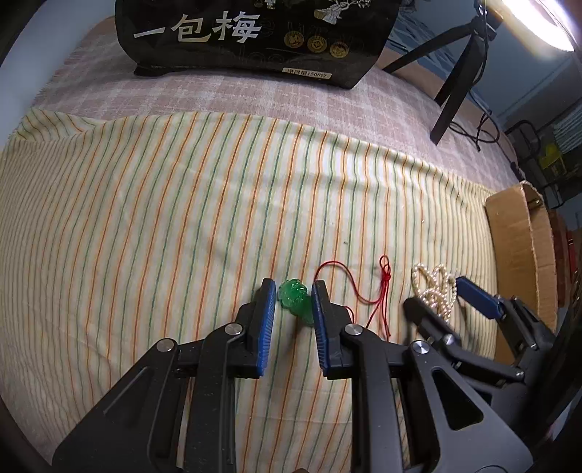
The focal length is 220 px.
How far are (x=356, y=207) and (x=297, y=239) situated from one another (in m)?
0.048

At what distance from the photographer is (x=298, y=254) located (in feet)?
0.434

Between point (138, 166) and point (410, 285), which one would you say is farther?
point (410, 285)

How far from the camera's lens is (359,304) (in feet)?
0.436

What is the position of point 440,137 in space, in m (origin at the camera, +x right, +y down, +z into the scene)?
(0.182, -0.113, 0.214)

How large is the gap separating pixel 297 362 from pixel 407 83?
0.355 m

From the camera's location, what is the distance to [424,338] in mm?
116

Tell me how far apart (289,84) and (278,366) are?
0.222 metres

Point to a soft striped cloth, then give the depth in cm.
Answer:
(164, 218), 11.7 cm

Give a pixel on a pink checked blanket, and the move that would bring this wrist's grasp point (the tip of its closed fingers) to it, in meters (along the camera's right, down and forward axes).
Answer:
(218, 95), offset (-0.059, -0.145, 0.023)

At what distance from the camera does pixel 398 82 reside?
0.769 feet

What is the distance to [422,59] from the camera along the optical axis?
1.171 feet

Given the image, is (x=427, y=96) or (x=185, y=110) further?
(x=427, y=96)

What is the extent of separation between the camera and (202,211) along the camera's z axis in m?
0.124

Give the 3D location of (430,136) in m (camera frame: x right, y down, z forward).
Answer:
(0.163, -0.110, 0.212)

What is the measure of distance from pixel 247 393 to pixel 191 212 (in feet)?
0.365

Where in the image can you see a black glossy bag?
[251, 36]

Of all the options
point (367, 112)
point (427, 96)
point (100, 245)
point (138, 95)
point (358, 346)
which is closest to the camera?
point (358, 346)

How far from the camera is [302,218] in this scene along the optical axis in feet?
0.454

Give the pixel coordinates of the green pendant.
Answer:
[295,299]

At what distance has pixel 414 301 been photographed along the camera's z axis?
0.135m
